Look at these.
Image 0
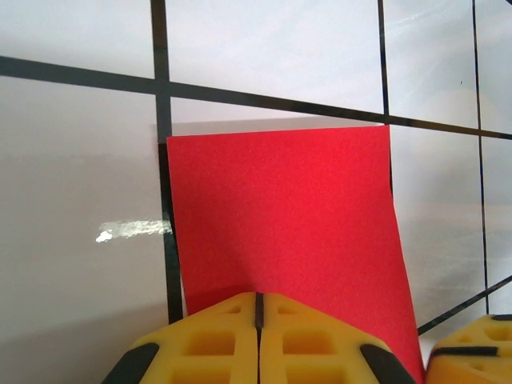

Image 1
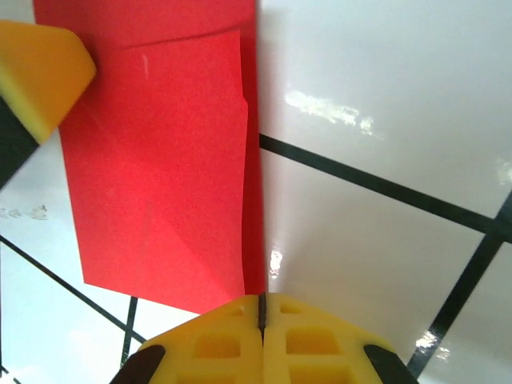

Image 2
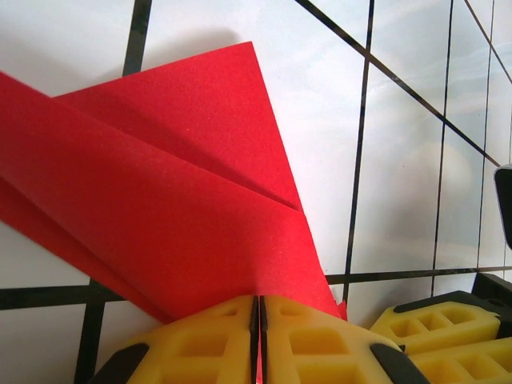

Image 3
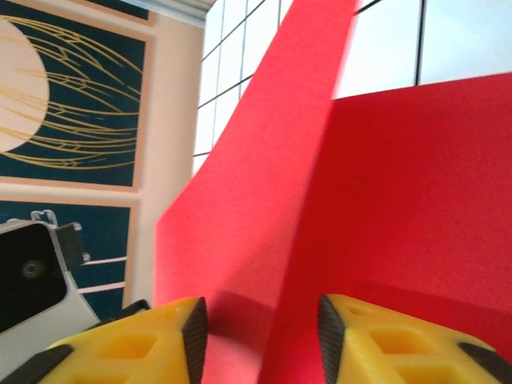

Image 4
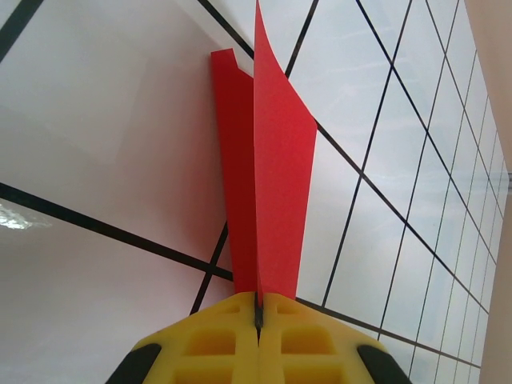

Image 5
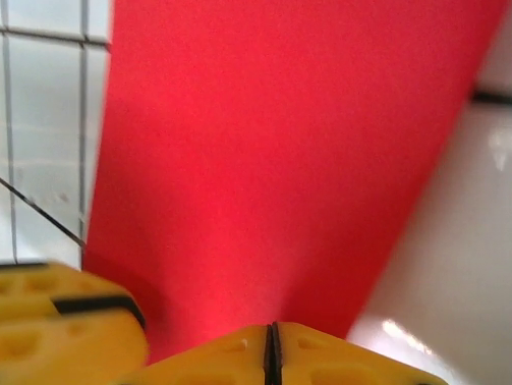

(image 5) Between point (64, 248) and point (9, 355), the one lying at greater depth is point (64, 248).
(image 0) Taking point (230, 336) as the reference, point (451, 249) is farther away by 4.0 inches.
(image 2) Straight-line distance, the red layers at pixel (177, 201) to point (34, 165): 1.2 inches.
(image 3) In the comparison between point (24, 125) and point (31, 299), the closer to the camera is point (31, 299).
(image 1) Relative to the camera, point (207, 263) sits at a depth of 4.4 inches.
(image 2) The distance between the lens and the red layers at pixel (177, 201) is 3.0 inches.
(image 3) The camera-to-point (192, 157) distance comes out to 27.6 inches.
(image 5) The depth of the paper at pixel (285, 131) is 3.2 inches.
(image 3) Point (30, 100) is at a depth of 22.5 inches.
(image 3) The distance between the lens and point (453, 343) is 2.4 inches.
